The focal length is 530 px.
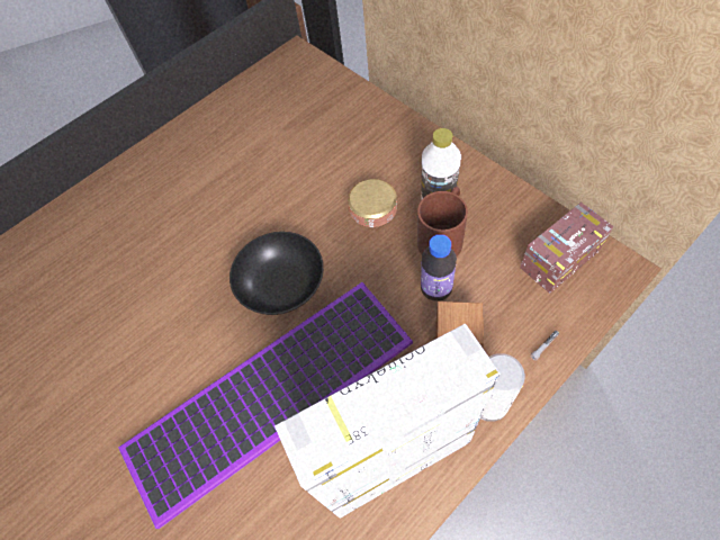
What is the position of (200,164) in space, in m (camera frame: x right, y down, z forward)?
(-0.310, -0.205, 1.040)

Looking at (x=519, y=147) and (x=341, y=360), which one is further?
(x=519, y=147)

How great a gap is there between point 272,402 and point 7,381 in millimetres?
436

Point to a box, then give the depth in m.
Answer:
(565,246), 0.801 m

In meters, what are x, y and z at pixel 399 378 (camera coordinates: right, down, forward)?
(0.037, 0.100, 0.494)

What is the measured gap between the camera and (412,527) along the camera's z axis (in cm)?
69.6

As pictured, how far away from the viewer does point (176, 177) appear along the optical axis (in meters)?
1.03

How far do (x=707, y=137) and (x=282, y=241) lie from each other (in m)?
0.73

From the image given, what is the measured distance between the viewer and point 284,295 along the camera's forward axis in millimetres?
877

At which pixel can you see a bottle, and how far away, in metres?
[440,164], 0.843 metres

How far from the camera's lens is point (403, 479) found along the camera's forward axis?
2.342 ft

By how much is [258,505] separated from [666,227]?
3.057ft

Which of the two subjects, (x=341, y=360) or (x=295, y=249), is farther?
(x=295, y=249)

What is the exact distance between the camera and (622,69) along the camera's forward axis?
3.032 feet

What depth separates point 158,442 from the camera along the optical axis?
76.0cm

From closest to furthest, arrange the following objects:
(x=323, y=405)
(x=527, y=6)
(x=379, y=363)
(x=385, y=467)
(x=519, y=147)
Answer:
(x=323, y=405)
(x=385, y=467)
(x=379, y=363)
(x=527, y=6)
(x=519, y=147)

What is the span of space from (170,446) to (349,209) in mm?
470

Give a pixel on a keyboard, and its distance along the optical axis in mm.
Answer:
(259, 402), 781 mm

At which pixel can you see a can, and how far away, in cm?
[372,203], 91.7 cm

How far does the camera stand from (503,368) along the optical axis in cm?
65.3

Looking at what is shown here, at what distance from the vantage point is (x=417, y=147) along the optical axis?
101.6 cm
